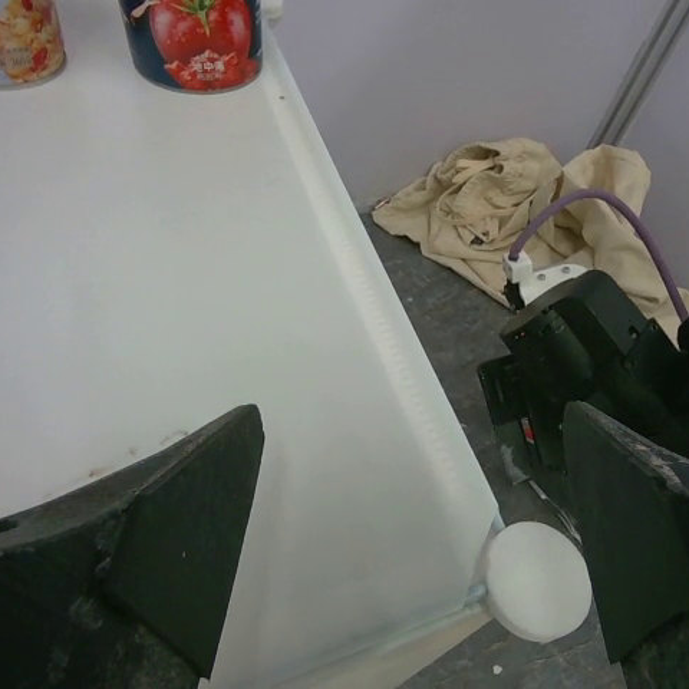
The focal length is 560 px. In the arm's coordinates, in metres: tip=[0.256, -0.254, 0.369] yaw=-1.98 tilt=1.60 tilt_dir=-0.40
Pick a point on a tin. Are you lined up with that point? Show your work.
Tin: at (6, 42)
Spot straight below the gripper: (372, 497)
Offset right in the picture ≈ -0.189 m
Offset up in the picture ≈ 0.197 m
Picture right, in the arm's axes = (cos(yaw), sin(yaw)) = (cos(-1.98), sin(-1.98)) = (-0.398, -0.917)
Picture up, in the arm's axes = (-sin(yaw), cos(yaw)) = (0.917, -0.398)
Move = offset right · picture right + offset up · picture up = -0.189 · (-0.398, -0.917) + 0.197 · (0.917, -0.398) = (0.256, 0.095) m
Goal = tip + move = (0.256, -0.254) + (0.256, 0.095) = (0.512, -0.159) m
Distance to move = √(0.256² + 0.095²) = 0.273 m
Lined up (within 0.02 m)? 0.273 ≥ 0.02, so no
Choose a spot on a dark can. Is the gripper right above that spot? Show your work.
Dark can: at (201, 46)
Spot straight below the gripper: (372, 497)
Offset right in the picture ≈ -0.107 m
Offset up in the picture ≈ 0.224 m
Picture right, in the arm's axes = (cos(yaw), sin(yaw)) = (cos(-1.98), sin(-1.98)) = (-0.398, -0.917)
Picture up, in the arm's axes = (-sin(yaw), cos(yaw)) = (0.917, -0.398)
Move = offset right · picture right + offset up · picture up = -0.107 · (-0.398, -0.917) + 0.224 · (0.917, -0.398) = (0.248, 0.009) m
Goal = tip + move = (0.256, -0.254) + (0.248, 0.009) = (0.504, -0.245) m
Distance to move = √(0.248² + 0.009²) = 0.248 m
Lined up (within 0.02 m)? 0.248 ≥ 0.02, so no
